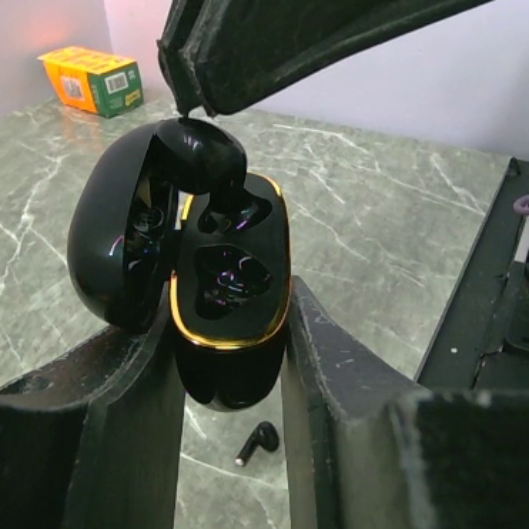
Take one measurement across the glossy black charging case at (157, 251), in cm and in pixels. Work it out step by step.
Actual size ≈ 4.3 cm
Edges: (76, 210), (286, 316)
Size in the image = √((286 − 76)² + (316 − 210)²) = 235 px
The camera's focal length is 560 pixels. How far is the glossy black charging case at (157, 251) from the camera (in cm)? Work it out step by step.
Depth = focal length × actual size ÷ size in the image = 560 × 4.3 ÷ 235 = 10.2 cm
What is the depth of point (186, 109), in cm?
11.3
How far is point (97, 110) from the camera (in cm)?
82.8
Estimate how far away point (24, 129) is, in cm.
80.4
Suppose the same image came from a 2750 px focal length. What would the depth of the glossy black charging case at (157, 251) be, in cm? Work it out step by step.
Depth = focal length × actual size ÷ size in the image = 2750 × 4.3 ÷ 235 = 50.3 cm
